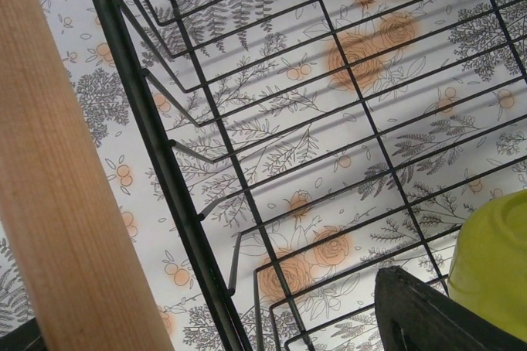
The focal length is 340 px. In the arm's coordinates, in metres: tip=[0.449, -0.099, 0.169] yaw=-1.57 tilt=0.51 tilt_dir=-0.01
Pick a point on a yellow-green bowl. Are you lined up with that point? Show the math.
Yellow-green bowl: at (510, 281)
Where the gripper would land: (251, 225)
Gap right in the image ~ 0.124 m
Gap up in the image ~ -0.019 m
Image right, in the arm's axes = (cos(yaw), sin(yaw)) = (cos(-1.57), sin(-1.57)) = (0.001, -1.000)
Image up, in the arm's axes = (-sin(yaw), cos(yaw)) = (1.000, 0.001)
Move = gap right * image right + gap up * image up = 0.124 * (0.001, -1.000) + (-0.019) * (1.000, 0.001) = (-0.019, -0.124) m
Goal = tip + move = (0.449, -0.099) + (-0.019, -0.124) = (0.430, -0.223) m
Distance to move = sqrt((-0.019)**2 + (-0.124)**2) = 0.125 m
Lined up (within 0.02 m)? 0.125 >= 0.02, so no
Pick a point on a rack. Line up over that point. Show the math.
Rack: at (152, 18)
Where the gripper would land: (251, 225)
Gap right in the image ~ -0.076 m
Gap up in the image ~ 0.162 m
Image right, in the arm's axes = (cos(yaw), sin(yaw)) = (cos(-1.57), sin(-1.57)) = (0.001, -1.000)
Image up, in the arm's axes = (-sin(yaw), cos(yaw)) = (1.000, 0.001)
Move = gap right * image right + gap up * image up = -0.076 * (0.001, -1.000) + 0.162 * (1.000, 0.001) = (0.162, 0.076) m
Goal = tip + move = (0.449, -0.099) + (0.162, 0.076) = (0.611, -0.023) m
Distance to move = sqrt(0.162**2 + 0.076**2) = 0.179 m
Lined up already (within 0.02 m)? 0.179 >= 0.02, so no
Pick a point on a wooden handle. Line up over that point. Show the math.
Wooden handle: at (96, 310)
Where the gripper would land: (251, 225)
Gap right in the image ~ -0.026 m
Gap up in the image ~ 0.007 m (measured in the arm's xy plane; from this camera angle, the point appears below the landing spot)
Image right, in the arm's axes = (cos(yaw), sin(yaw)) = (cos(-1.57), sin(-1.57)) = (0.001, -1.000)
Image up, in the arm's axes = (-sin(yaw), cos(yaw)) = (1.000, 0.001)
Move = gap right * image right + gap up * image up = -0.026 * (0.001, -1.000) + 0.007 * (1.000, 0.001) = (0.007, 0.026) m
Goal = tip + move = (0.449, -0.099) + (0.007, 0.026) = (0.456, -0.073) m
Distance to move = sqrt(0.007**2 + 0.026**2) = 0.027 m
Lined up already (within 0.02 m)? 0.027 >= 0.02, so no
